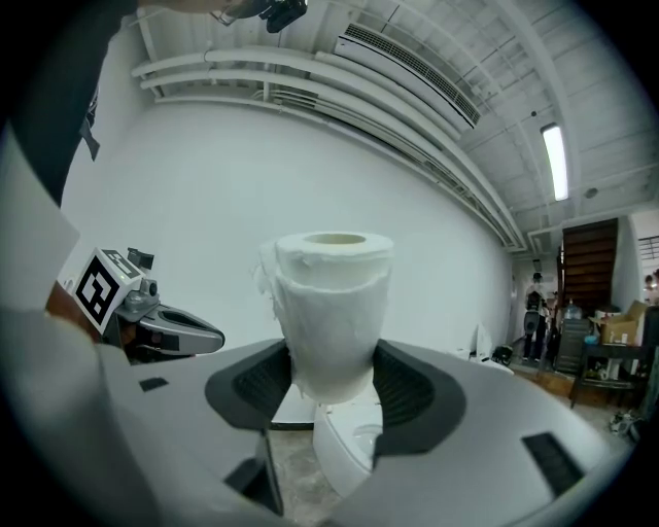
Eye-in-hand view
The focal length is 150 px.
<question>Estimate the true distance between the roll at (327, 310) and pixel (218, 325). Round it. Spell it out.</question>
<answer>Forty-three inches</answer>
<question>Estimate the true distance between pixel (323, 121) and pixel (392, 176). Round it. Spell it out.</question>
<answer>Thirty-three inches</answer>
<question>Estimate the true distance between pixel (413, 308) and pixel (308, 155). Round it. Spell it out.</question>
<answer>Sixty-three inches</answer>
<question>Estimate the true distance between pixel (414, 165) and pixel (301, 135). Round it. Spell it out.</question>
<answer>Forty-six inches</answer>
<question>whats closer to the camera pixel (308, 155) or the roll at (327, 310)</question>
<answer>The roll at (327, 310)</answer>
<question>What depth would a depth sensor at the camera report for pixel (392, 176)? Round it. Spell it out.</question>
<answer>Fifty-four inches</answer>
<question>Taking pixel (218, 325) as the reference, how far behind it is pixel (414, 165) in depth? Round it. Spell it out.</question>
<answer>Twenty-three inches</answer>
<question>Estimate the distance between the camera and pixel (323, 121). Round it. Spell it out.</question>
<answer>Forty-three inches</answer>
